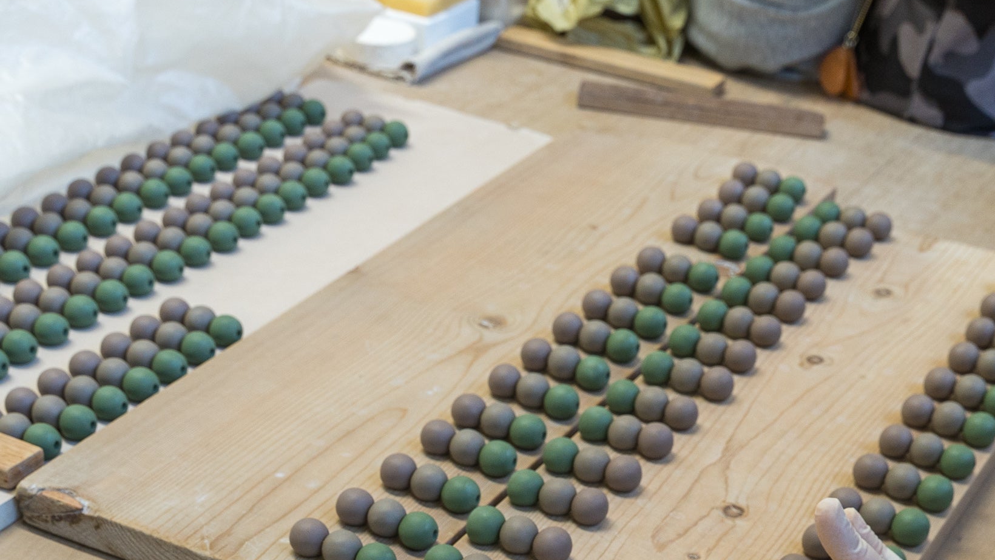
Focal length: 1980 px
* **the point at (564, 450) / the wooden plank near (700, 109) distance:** 2 ft
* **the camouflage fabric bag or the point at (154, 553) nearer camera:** The point at (154, 553)
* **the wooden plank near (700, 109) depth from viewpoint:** 5 ft
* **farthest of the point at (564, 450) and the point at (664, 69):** The point at (664, 69)
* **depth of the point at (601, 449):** 4 ft
